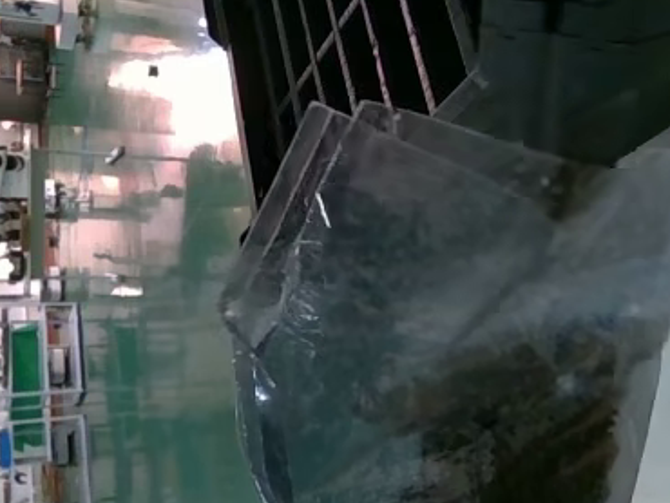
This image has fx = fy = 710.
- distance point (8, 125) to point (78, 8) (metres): 1.9
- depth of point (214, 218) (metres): 3.4
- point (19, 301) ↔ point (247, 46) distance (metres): 6.0
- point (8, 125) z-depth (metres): 6.9
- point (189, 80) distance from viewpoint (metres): 3.8
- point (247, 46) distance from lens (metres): 0.7
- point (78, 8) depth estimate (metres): 5.6
